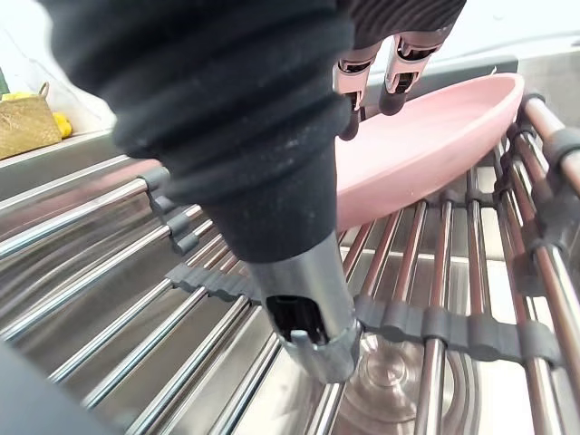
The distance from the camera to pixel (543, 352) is 72 mm.
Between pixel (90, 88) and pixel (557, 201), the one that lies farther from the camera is pixel (557, 201).
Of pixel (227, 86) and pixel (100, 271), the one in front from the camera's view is pixel (227, 86).
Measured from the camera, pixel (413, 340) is 112 mm away.
